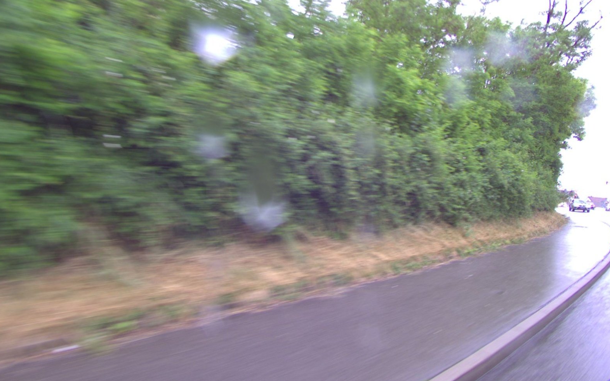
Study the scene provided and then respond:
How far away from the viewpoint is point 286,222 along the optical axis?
20.0 feet

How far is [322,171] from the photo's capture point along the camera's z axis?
261 inches

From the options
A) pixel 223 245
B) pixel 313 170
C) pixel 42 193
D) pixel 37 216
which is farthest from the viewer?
pixel 313 170

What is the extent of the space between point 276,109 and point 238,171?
130cm

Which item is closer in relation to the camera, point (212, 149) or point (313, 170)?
point (212, 149)

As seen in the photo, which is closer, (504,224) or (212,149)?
(212,149)

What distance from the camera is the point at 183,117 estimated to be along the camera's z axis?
510cm

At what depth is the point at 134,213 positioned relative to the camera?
4605 millimetres

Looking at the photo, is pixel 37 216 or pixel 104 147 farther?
pixel 104 147

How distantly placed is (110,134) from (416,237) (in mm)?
6180

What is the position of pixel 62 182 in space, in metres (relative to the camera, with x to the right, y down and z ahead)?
(-2.65, -0.08, 4.21)

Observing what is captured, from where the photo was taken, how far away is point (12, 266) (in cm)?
375

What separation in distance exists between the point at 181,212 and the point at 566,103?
21731 millimetres

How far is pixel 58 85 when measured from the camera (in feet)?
14.8

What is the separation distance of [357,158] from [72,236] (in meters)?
4.53

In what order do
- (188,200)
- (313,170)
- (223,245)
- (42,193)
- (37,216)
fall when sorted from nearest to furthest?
1. (37,216)
2. (42,193)
3. (188,200)
4. (223,245)
5. (313,170)

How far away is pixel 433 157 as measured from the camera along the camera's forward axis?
8.86 meters

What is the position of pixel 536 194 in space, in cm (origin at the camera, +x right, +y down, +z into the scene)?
(959, 16, 1596)

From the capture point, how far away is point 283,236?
5.96 meters

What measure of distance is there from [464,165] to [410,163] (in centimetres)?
282

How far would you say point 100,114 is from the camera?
4.55 meters

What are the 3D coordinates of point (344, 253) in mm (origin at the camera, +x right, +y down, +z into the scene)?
(670, 1016, 6485)

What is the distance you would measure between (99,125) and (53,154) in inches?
26.7
